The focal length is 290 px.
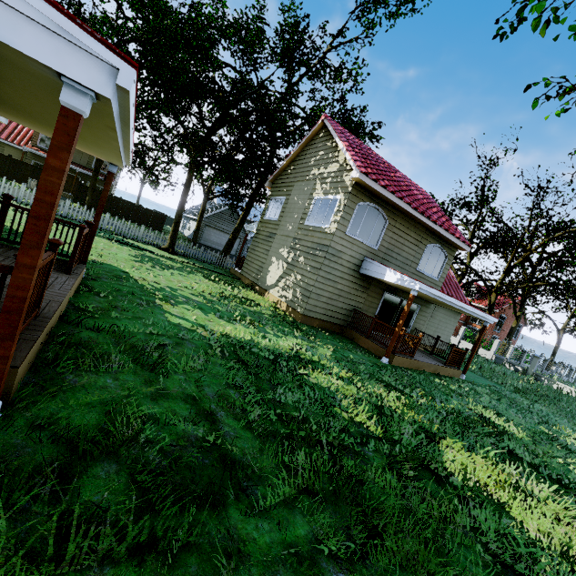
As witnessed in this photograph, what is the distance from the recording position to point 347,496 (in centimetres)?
317

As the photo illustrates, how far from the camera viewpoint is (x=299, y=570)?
7.49ft

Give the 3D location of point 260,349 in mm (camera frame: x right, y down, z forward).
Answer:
(-642, 1452, 6857)

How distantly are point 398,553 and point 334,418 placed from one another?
2.16 m

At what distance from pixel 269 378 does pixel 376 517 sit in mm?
2963

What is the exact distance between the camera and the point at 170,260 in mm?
15492

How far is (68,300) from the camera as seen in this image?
5443 mm

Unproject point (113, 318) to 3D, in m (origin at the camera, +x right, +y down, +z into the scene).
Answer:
(-3.33, 0.58, 5.55)

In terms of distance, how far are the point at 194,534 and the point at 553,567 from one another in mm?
4158

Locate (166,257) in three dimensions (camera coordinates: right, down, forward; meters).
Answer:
(-6.66, -1.65, 15.89)

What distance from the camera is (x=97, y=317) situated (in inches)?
211

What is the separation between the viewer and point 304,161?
51.1 ft

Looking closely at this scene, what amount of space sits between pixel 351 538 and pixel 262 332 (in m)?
6.02

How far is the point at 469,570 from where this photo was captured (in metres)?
2.91

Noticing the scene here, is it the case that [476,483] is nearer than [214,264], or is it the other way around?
[476,483]

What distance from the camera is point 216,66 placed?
56.6ft

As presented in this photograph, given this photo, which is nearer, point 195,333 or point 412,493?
point 412,493

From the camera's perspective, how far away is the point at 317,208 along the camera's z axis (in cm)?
1341

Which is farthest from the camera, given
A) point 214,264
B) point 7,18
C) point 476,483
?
point 214,264

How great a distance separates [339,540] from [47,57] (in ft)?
14.8

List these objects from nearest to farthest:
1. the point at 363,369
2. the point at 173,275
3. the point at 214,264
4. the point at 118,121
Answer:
the point at 118,121 < the point at 363,369 < the point at 173,275 < the point at 214,264

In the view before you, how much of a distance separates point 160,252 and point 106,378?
1446cm

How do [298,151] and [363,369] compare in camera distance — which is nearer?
[363,369]
